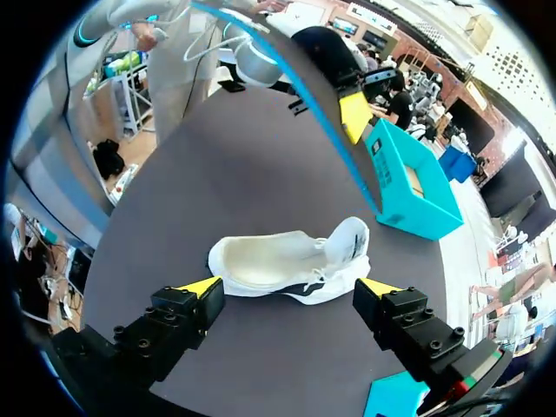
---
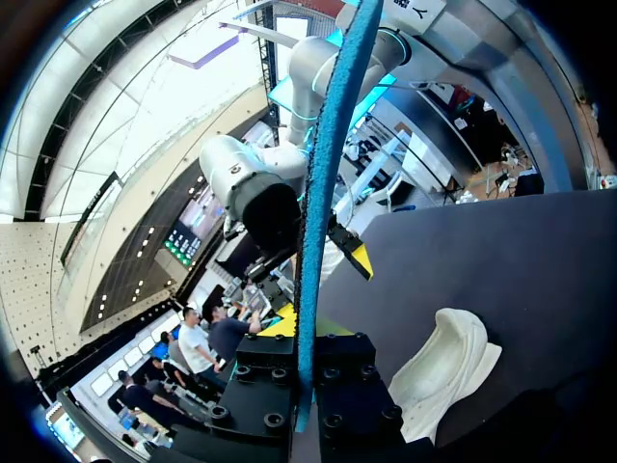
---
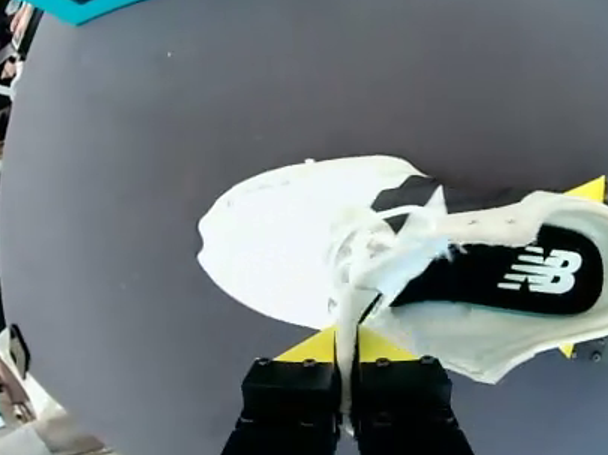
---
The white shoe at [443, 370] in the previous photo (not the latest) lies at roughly 0.158 metres from the camera.
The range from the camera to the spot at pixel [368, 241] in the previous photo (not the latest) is 0.899 metres.
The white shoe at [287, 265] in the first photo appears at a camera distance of 0.271 metres.
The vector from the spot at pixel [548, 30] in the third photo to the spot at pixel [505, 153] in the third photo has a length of 0.127 metres.
